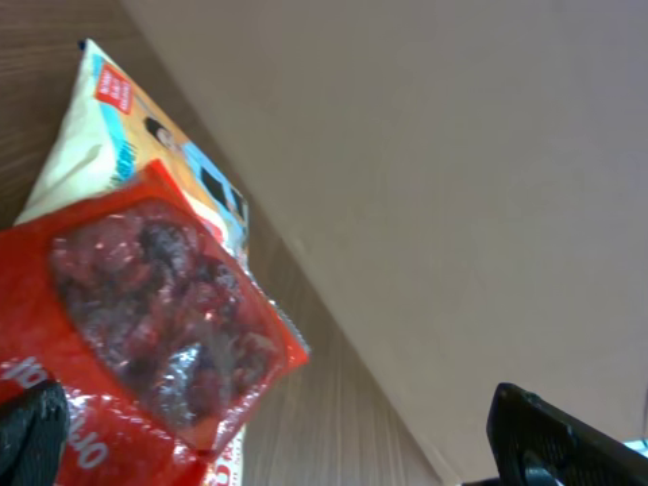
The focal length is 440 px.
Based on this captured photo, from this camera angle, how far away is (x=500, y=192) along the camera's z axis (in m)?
0.389

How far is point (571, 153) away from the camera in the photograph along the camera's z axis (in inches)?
14.51

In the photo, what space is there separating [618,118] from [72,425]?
0.405 metres

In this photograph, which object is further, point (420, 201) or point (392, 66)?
point (420, 201)

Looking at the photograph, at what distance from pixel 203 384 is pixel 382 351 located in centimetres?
37.8

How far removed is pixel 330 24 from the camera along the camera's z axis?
337mm

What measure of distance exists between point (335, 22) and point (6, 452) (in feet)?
1.124

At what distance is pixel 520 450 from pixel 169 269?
0.110 meters

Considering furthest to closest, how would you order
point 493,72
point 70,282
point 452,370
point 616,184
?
point 452,370 > point 616,184 > point 493,72 > point 70,282

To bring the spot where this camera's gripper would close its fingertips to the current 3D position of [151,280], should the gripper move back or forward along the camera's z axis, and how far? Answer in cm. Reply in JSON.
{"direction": "forward", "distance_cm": 4.1}

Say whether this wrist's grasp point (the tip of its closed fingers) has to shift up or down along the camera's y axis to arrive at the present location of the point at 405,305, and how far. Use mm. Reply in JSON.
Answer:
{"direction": "down", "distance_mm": 29}

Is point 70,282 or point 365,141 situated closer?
point 70,282

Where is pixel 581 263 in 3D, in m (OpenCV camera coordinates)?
(0.229, 0.019, 0.417)

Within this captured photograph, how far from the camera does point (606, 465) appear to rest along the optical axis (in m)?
0.067

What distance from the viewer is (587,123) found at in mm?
357

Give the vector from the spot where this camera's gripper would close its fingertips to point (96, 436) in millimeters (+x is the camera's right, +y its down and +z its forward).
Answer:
(-46, 14, 9)

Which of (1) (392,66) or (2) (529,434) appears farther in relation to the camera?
(1) (392,66)

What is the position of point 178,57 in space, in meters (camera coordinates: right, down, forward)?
(-0.123, -0.157, 0.358)

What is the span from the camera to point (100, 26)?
0.939 ft

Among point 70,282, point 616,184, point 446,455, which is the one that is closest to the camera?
point 70,282

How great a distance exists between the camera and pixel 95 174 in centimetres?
16.8

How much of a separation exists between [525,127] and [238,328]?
305 millimetres

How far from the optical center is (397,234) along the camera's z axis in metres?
0.420

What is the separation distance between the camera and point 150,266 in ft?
0.454

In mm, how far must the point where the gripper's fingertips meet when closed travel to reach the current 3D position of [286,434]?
207

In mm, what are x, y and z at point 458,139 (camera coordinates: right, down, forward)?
(109, -85, 371)

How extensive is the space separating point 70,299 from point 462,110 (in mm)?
326
